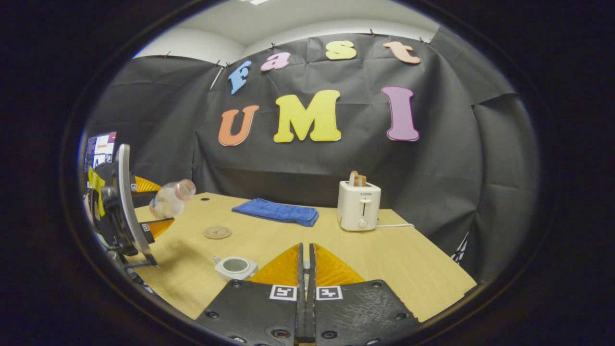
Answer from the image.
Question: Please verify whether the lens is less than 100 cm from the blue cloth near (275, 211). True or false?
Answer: True.

